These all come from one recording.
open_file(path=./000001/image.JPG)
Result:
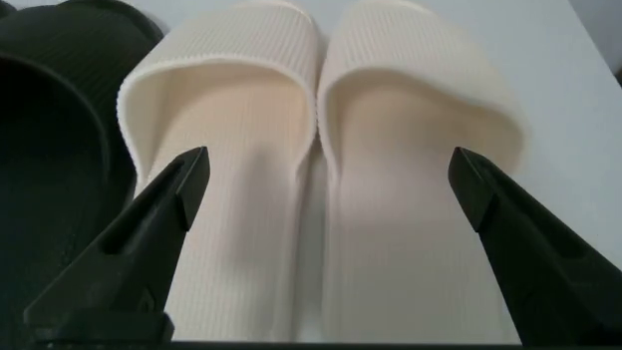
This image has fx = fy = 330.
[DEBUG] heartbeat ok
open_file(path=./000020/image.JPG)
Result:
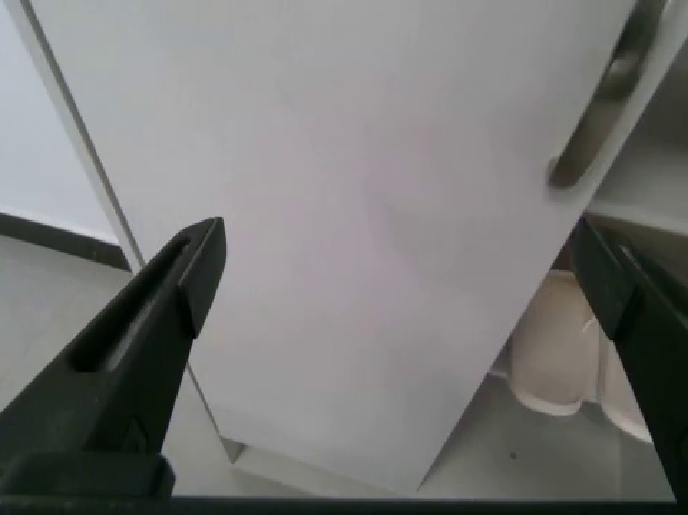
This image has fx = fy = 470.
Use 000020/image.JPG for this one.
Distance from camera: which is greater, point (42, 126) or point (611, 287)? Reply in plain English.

Point (42, 126).

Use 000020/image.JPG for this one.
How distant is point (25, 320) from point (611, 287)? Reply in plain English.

approx 39.3in

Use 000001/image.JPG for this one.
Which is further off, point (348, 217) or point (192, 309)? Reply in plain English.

It's point (348, 217).

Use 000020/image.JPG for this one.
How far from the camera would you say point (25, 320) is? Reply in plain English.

The camera is 34.2in from point (25, 320).

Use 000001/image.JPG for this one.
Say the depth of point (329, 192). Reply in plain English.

Looks like 7.5in.

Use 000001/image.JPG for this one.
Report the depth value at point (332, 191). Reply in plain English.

It's about 7.5in away.

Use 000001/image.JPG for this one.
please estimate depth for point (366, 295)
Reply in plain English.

About 6.6in from the camera.

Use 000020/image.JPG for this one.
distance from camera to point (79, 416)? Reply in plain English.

Close to 2.7in.

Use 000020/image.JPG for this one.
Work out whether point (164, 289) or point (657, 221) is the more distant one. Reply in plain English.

That would be point (657, 221).

